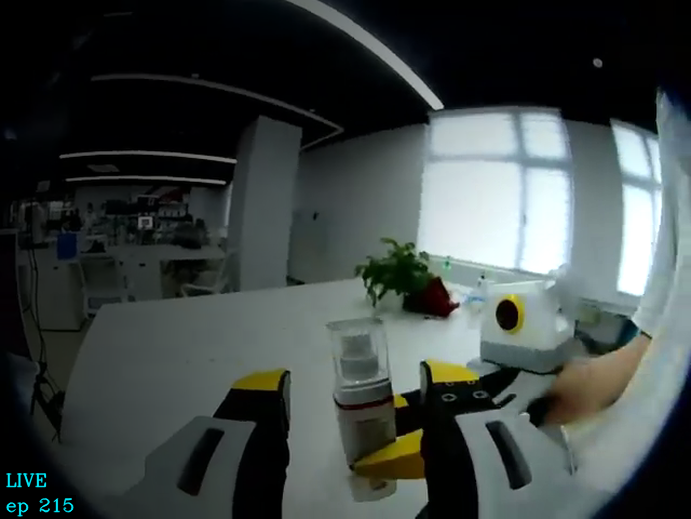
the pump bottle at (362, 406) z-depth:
0.3 feet
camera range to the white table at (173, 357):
1.5 feet
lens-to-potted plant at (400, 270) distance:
3.4 feet
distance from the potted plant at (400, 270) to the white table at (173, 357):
3.1 feet
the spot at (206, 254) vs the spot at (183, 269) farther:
the spot at (183, 269)
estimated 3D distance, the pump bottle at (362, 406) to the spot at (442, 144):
9.4 feet
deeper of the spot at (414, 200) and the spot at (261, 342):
the spot at (414, 200)
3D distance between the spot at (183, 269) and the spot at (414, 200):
10.9 feet
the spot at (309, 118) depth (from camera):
9.2 feet
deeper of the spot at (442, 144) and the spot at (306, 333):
the spot at (442, 144)
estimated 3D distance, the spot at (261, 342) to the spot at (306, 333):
0.6 feet
